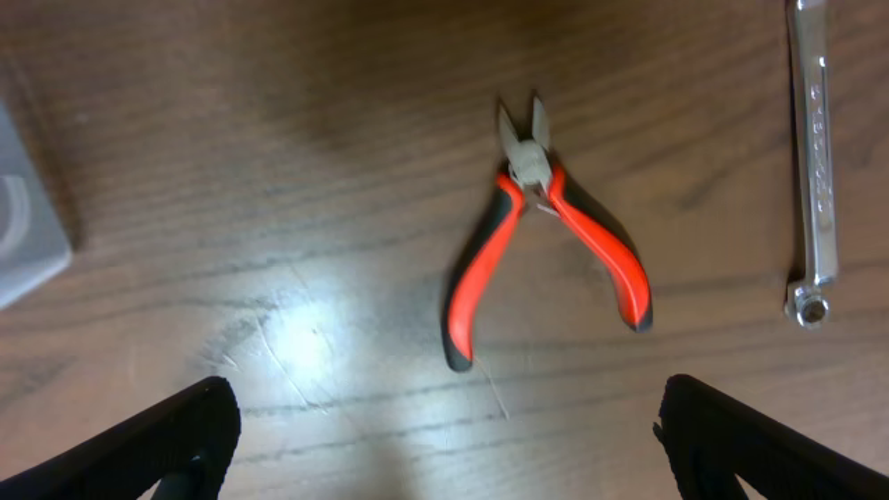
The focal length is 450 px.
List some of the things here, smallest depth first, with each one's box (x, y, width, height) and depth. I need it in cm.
- red and black pliers: [442, 97, 211, 275]; 16.4 cm
- silver metal wrench: [785, 0, 54, 328]; 19.7 cm

